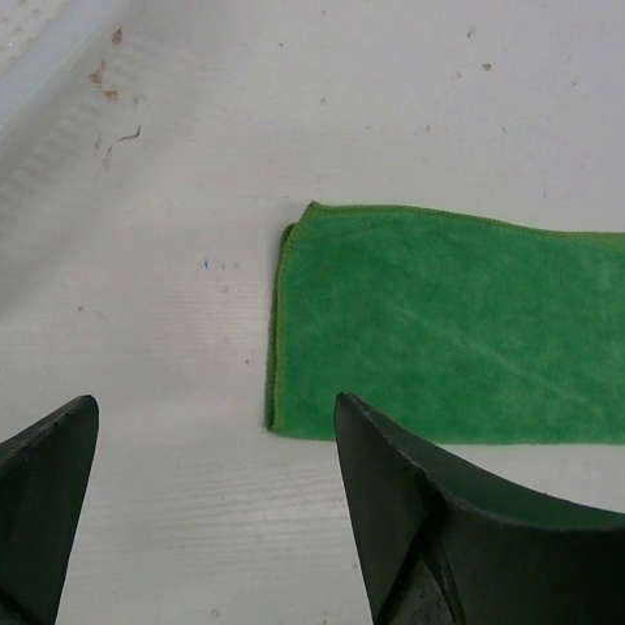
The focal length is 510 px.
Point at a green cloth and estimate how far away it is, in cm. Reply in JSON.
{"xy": [485, 331], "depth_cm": 33.1}
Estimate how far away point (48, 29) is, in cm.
19.8
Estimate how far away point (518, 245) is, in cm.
34.3
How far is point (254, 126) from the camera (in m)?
0.320
